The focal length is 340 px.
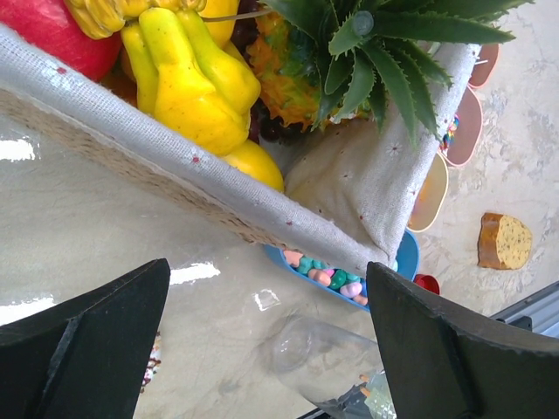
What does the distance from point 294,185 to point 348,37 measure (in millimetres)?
169

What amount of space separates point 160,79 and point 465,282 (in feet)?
1.722

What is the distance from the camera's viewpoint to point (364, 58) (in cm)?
14.5

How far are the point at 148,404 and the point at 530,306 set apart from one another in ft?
2.158

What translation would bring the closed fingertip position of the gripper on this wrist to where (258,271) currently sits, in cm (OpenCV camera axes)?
(-1.8, 3.5, 19.3)

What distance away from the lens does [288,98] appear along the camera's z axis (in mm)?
207

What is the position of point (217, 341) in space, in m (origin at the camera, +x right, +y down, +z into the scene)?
(-0.065, 0.124, 0.325)

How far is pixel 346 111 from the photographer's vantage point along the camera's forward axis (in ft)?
0.405

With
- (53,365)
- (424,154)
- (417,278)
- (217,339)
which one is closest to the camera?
(53,365)

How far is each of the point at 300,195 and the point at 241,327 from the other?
15.7 cm

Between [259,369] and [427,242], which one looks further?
[427,242]

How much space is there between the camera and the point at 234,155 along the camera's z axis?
0.255 metres

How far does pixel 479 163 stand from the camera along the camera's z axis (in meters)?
0.517

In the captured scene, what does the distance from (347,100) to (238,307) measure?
0.258 m

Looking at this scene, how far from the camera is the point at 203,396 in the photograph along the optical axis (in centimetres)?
32.2

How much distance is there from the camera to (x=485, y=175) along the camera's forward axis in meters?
0.527

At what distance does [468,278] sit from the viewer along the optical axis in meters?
0.522

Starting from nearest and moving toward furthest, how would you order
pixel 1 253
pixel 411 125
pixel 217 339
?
pixel 411 125
pixel 1 253
pixel 217 339

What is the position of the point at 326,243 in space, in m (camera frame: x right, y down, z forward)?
(0.019, 0.014, 0.155)

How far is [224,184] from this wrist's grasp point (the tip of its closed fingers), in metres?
0.042

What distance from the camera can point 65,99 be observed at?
10.4 cm

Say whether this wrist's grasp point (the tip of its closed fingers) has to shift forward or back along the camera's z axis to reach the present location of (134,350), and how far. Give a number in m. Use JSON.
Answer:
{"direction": "back", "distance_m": 0.035}

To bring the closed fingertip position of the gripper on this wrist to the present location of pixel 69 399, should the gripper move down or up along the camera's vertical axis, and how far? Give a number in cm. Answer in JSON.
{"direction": "down", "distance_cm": 1.9}

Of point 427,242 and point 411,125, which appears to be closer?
point 411,125

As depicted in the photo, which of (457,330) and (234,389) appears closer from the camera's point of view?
(457,330)

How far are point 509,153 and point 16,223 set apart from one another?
2.149ft

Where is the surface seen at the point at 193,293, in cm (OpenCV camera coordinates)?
(-8.4, 7.4, 31.0)
